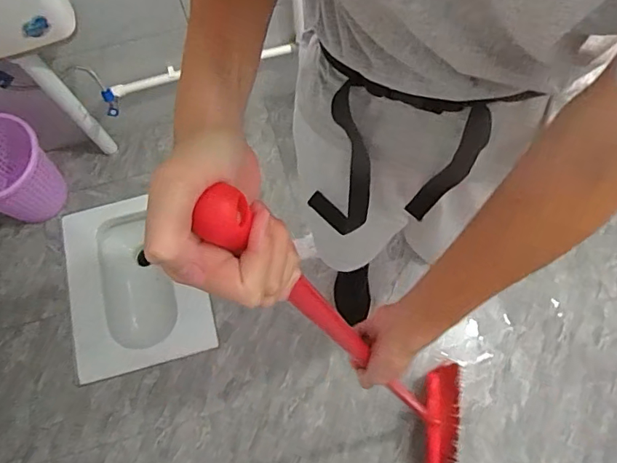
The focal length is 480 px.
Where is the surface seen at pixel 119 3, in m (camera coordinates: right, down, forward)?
(-0.491, -0.593, 1.238)

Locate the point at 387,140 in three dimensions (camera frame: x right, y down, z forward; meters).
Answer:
(0.084, -0.096, 0.513)

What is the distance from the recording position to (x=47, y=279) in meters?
1.44

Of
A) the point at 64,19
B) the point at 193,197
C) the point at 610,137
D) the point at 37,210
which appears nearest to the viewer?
the point at 193,197

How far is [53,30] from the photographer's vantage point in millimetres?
1078

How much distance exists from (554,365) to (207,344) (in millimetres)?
987

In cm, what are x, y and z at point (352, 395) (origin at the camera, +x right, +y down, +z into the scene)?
(12.2, 45.9, 134.9)

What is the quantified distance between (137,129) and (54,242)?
0.45 metres

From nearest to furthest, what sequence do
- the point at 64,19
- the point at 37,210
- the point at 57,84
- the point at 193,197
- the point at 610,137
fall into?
the point at 193,197 → the point at 610,137 → the point at 64,19 → the point at 57,84 → the point at 37,210

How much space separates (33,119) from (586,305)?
1.71m

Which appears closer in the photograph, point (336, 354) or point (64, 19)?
point (64, 19)

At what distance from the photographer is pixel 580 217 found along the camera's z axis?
0.35 meters

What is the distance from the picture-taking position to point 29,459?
4.219 ft

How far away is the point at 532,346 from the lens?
1379 mm

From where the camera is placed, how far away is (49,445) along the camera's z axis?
130.6 centimetres

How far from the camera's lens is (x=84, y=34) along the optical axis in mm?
1178

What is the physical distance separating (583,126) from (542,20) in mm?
105

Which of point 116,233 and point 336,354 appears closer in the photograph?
point 336,354

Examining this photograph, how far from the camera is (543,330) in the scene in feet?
4.56

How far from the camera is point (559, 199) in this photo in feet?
1.16

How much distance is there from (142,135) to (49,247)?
1.538 ft

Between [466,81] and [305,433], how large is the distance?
1.14 m
